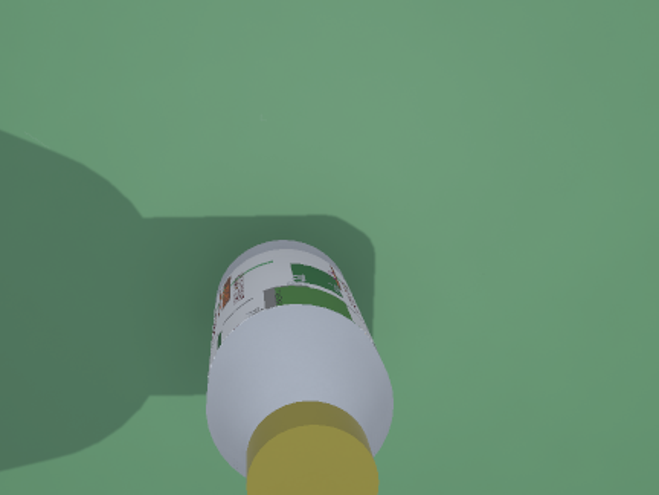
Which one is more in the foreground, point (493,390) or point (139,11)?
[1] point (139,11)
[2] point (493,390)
[1]
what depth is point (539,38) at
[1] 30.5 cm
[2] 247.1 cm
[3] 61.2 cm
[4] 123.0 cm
[1]
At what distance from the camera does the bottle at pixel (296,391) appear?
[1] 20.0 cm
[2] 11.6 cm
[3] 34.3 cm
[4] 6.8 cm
[1]
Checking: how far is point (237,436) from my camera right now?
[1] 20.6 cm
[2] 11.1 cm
[1]
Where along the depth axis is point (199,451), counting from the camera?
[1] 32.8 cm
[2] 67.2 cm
[1]
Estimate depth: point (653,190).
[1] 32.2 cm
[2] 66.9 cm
[1]
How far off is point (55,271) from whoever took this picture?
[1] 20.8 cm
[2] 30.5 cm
[2]
